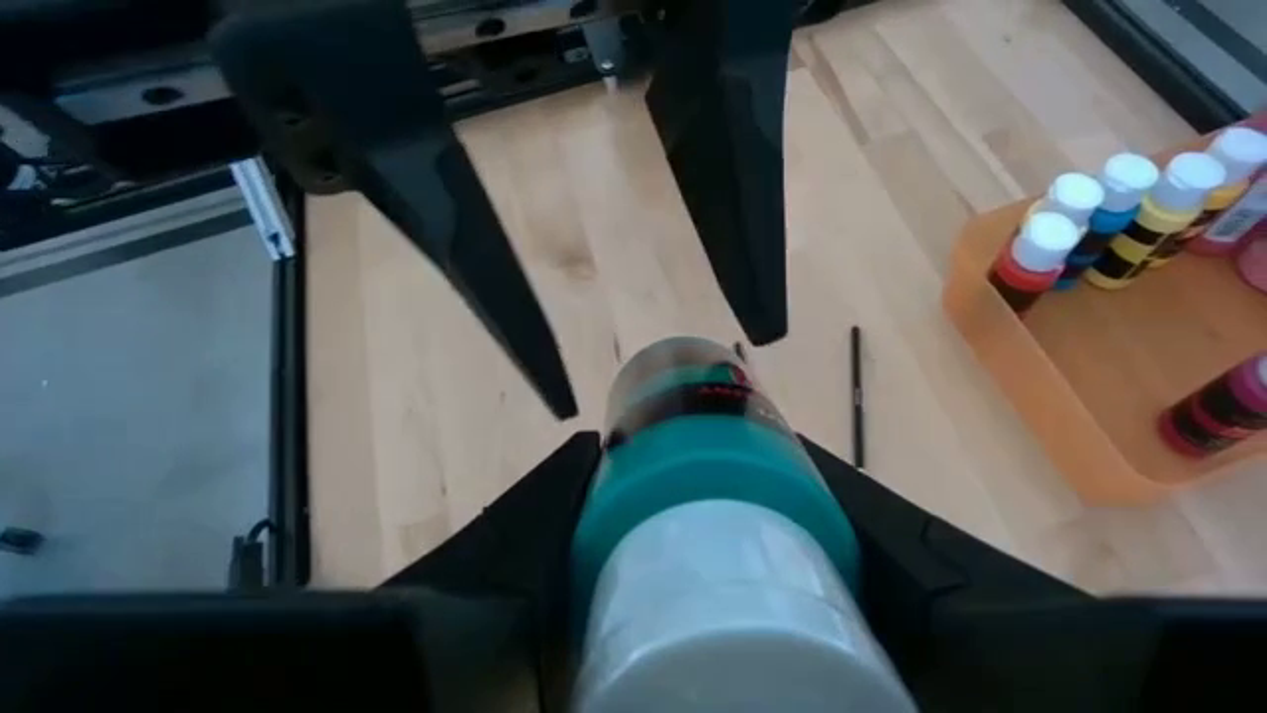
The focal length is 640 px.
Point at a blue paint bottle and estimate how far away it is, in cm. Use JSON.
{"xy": [1129, 177], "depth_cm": 36.1}
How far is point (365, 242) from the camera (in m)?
0.546
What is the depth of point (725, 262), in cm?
13.6
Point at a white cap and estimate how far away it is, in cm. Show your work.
Location: (1050, 236)
Edge pixels: (1022, 226), (1066, 256)
Size in the image = sqrt((1066 - 1022)^2 + (256 - 226)^2) = 53 px
Physical size: about 2.8 cm
Distance from the camera = focal length * physical size / size in the image = 640 * 2.8 / 53 = 33.8 cm
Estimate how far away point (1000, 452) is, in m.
0.397
